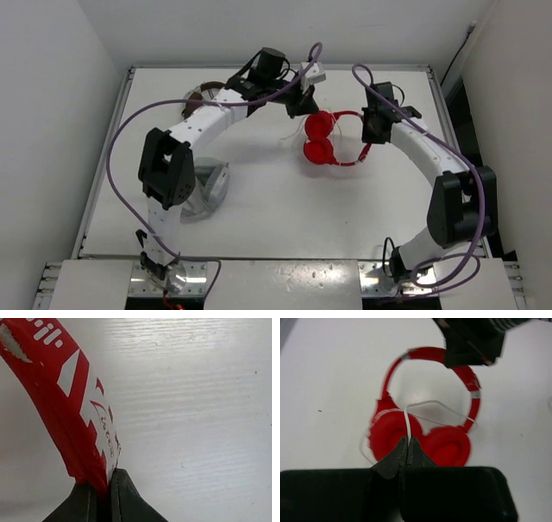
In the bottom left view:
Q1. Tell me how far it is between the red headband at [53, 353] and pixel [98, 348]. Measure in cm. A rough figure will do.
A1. ~14 centimeters

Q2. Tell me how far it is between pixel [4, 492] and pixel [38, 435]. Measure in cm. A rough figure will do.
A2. ~5 centimeters

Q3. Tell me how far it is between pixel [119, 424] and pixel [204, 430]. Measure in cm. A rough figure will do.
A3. ~6 centimeters

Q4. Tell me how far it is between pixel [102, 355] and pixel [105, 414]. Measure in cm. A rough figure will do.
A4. ~13 centimeters

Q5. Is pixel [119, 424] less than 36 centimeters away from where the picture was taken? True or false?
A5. True

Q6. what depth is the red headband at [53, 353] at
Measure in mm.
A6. ~99 millimeters

